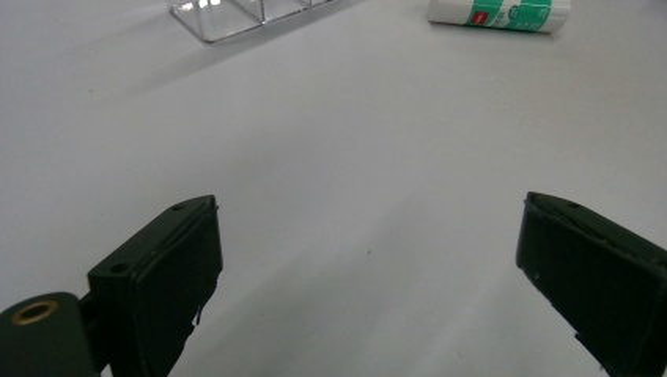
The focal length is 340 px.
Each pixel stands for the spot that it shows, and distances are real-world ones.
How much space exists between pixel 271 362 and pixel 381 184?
90 millimetres

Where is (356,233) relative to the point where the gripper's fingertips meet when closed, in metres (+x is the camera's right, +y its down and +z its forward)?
(0.000, 0.012, 0.035)

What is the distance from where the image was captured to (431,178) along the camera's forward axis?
16.8 cm

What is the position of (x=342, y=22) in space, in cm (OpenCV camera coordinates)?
(0.6, -12.0, 24.6)

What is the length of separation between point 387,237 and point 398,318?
0.034 metres

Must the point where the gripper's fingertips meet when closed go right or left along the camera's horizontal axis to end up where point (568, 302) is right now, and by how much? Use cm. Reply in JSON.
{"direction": "right", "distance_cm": 4.4}

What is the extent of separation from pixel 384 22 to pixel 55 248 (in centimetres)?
23.8

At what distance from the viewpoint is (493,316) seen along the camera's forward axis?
131 millimetres

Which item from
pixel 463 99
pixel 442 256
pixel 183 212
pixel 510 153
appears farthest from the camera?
pixel 463 99

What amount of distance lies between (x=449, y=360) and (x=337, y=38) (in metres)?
0.204

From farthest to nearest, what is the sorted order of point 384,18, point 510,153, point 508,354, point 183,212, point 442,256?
point 384,18 → point 510,153 → point 442,256 → point 508,354 → point 183,212

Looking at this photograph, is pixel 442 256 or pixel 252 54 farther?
pixel 252 54

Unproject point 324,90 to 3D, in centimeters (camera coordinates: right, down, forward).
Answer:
(-0.6, -5.8, 20.1)

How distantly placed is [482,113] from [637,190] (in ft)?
0.282

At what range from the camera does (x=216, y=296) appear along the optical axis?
0.422ft

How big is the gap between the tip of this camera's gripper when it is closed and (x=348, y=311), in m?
0.042

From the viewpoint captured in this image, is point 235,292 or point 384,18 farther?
point 384,18

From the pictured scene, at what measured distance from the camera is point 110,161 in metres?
0.162

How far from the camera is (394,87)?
0.208 meters

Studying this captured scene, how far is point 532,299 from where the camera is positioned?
136mm

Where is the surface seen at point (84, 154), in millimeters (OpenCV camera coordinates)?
(-120, -16, 163)

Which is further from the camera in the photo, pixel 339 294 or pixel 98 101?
pixel 98 101

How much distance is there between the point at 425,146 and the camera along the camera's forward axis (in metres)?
0.181

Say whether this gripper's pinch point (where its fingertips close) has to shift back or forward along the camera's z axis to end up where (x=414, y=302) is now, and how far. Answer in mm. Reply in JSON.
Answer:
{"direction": "forward", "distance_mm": 19}

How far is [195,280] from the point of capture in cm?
8.0

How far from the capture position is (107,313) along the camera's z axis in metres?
0.060

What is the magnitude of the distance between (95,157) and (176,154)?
38 mm
